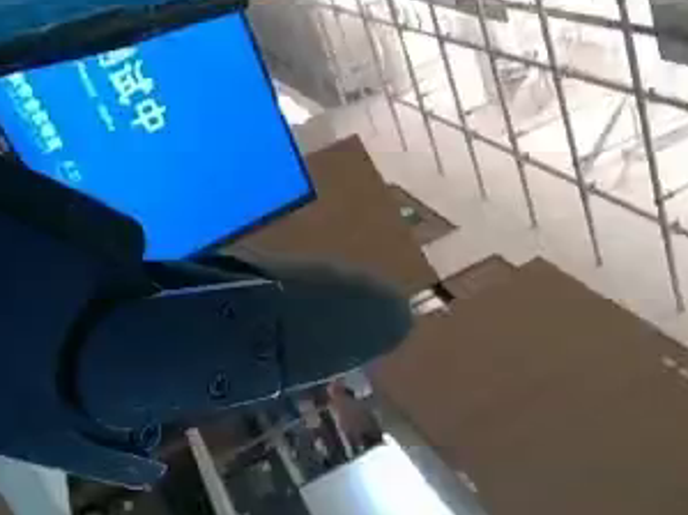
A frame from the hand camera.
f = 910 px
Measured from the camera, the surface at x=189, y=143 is 110.4cm away.
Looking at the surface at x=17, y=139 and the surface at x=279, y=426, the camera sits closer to the surface at x=17, y=139.
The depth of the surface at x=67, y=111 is 100.7cm.
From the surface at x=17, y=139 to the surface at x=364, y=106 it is 422.6cm.
